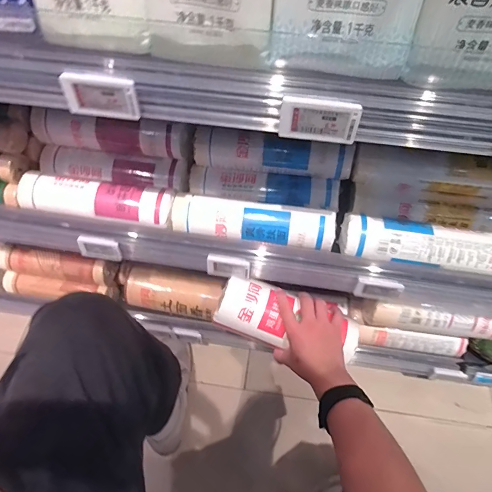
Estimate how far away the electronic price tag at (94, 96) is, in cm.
33.7
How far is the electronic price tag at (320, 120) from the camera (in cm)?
32.0
